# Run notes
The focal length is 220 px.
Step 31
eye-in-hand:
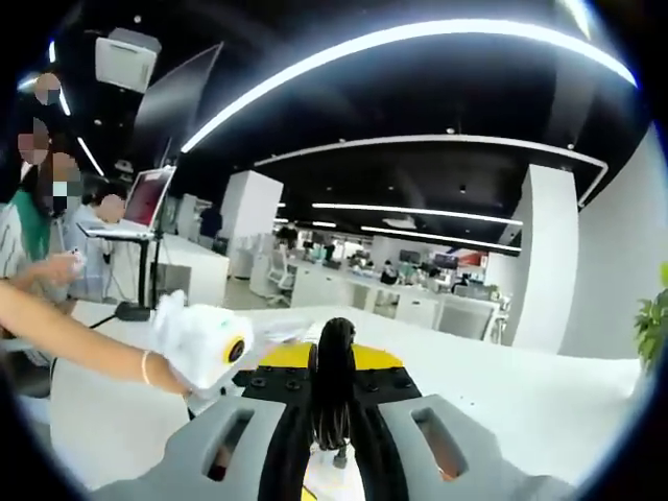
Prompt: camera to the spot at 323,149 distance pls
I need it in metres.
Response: The depth is 3.29m.

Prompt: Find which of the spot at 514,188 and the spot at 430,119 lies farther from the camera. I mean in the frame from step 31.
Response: That's the spot at 514,188.

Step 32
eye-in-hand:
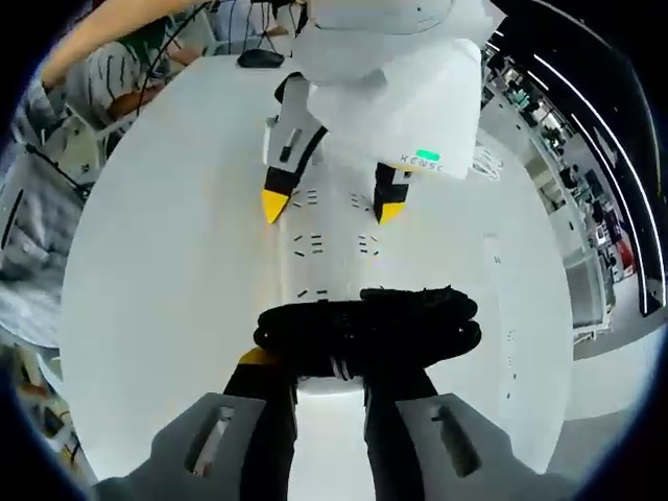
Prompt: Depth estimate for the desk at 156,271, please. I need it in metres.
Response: Looks like 0.15m.

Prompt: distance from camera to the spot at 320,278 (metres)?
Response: The camera is 0.17m from the spot at 320,278.

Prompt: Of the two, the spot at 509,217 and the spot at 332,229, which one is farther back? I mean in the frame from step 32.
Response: The spot at 509,217.

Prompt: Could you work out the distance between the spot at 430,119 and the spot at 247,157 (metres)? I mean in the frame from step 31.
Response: Close to 3.59m.

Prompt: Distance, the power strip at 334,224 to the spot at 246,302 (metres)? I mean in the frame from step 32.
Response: roughly 0.10m

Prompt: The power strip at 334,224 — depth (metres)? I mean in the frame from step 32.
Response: I'd estimate 0.19m.

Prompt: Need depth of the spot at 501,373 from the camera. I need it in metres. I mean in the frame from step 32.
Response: I'd estimate 0.22m.

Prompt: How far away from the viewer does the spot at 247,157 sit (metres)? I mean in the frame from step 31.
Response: About 4.11m.

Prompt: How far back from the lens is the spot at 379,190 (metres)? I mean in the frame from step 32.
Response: 0.19m or so.

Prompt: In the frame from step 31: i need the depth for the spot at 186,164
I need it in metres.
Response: 4.28m, roughly.

